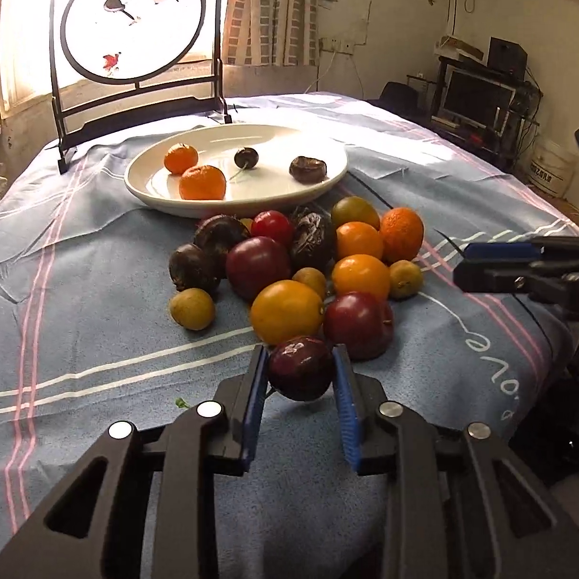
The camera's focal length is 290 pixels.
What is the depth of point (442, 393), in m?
0.13
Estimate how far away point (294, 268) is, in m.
0.20
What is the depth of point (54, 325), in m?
0.16
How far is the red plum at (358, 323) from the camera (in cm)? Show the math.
Actual size ≈ 3.7 cm
Opposite edges: (358, 292), (358, 361)
Apparent size = 361 − 292 = 69 px
Distance = focal length × actual size ÷ apparent size = 290 × 3.7 ÷ 69 = 15.6 cm
